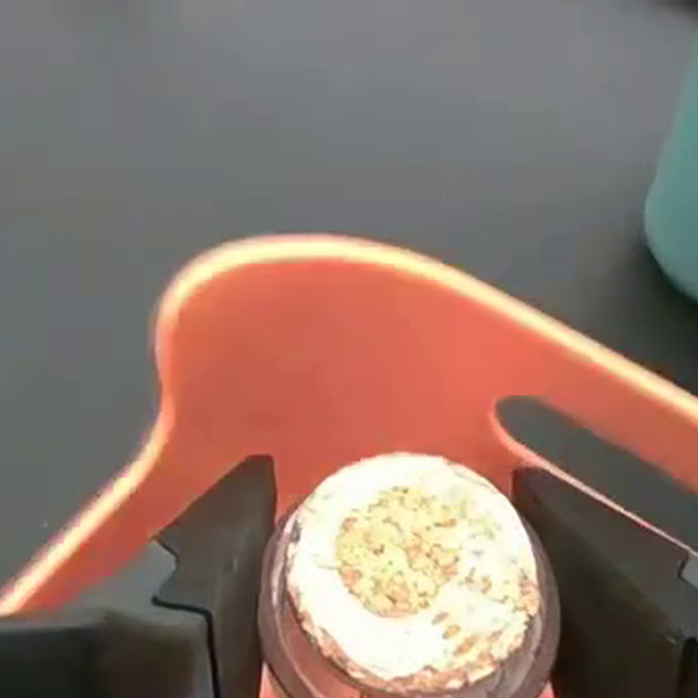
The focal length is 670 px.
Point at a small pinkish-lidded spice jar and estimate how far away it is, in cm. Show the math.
Position in the image: (410, 600)
Edges: (262, 597), (556, 597)
Apparent size = 556 - 262 = 294 px
Real size ≈ 3.3 cm
Depth = focal length · real size / apparent size = 670 · 3.3 / 294 = 7.5 cm
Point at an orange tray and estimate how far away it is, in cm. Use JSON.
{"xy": [346, 353], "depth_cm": 10.6}
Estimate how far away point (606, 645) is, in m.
0.07
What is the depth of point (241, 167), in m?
0.23
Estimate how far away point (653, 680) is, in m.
0.07
